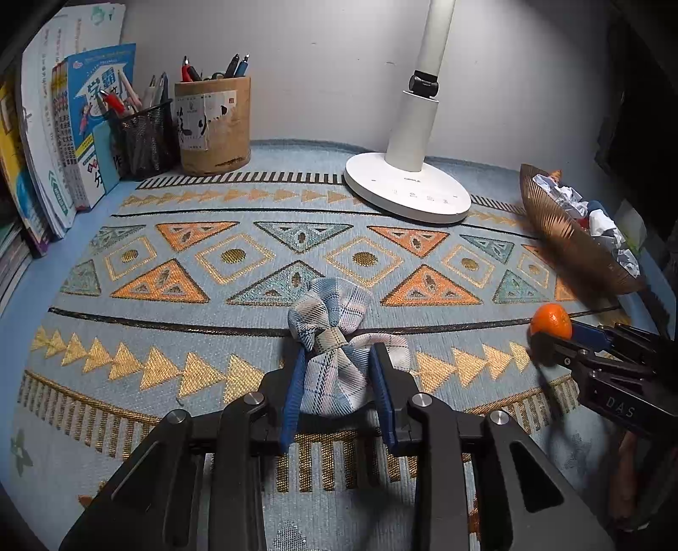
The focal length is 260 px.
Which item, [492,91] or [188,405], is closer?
[188,405]

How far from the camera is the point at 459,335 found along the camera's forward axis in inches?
6.28

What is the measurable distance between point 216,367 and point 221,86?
270 millimetres

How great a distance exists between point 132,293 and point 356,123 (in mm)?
344

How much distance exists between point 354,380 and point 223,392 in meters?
0.068

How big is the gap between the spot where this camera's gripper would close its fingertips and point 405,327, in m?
0.053

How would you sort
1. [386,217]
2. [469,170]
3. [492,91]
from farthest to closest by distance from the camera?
[469,170]
[492,91]
[386,217]

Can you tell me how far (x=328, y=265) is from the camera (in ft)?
0.618

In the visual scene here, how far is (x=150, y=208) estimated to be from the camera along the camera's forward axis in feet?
0.710

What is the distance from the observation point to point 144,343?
0.124 meters

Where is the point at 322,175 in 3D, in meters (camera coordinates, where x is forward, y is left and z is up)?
(0.290, 0.017, 0.127)

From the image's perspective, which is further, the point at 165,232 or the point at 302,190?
the point at 302,190

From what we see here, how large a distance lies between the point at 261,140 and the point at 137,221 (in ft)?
0.705

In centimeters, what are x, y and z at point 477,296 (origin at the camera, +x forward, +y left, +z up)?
(18.7, -11.3, -1.1)

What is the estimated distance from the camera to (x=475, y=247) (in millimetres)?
234

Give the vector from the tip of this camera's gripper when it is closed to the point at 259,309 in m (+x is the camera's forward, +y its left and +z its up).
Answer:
(0.025, 0.047, 0.019)

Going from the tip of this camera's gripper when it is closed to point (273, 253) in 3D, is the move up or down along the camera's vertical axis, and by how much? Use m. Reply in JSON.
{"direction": "up", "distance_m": 0.057}

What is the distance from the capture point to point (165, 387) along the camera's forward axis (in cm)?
11.1

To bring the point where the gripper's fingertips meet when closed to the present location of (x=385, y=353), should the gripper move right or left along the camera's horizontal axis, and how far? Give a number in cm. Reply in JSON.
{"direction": "right", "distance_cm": 2.1}

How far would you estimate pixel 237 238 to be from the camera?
0.647 feet

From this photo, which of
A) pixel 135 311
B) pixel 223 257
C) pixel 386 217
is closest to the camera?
pixel 135 311

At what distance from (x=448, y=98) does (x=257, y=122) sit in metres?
0.282

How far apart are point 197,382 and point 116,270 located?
12.9 cm

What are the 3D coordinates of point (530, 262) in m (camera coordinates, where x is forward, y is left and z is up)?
(0.237, -0.222, 0.023)

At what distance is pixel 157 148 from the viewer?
252mm

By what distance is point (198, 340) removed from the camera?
0.134 meters

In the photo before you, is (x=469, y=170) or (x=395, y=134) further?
(x=469, y=170)
